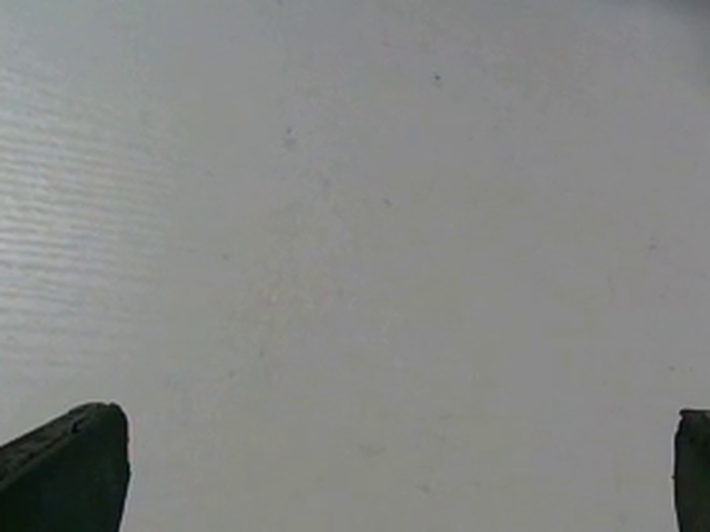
[INFO] point 52,31 depth value (mm): 281
[INFO] line length point 52,31 to point 510,59 (mm): 178
[INFO] distance camera to point 72,342 (mm): 271
[INFO] closer: point 288,314 or point 67,530: point 67,530
[INFO] depth of point 510,59 (mm): 387
[INFO] measured depth of point 197,490 (mm): 285
[INFO] point-to-point distance point 197,490–point 72,342 (mm): 55
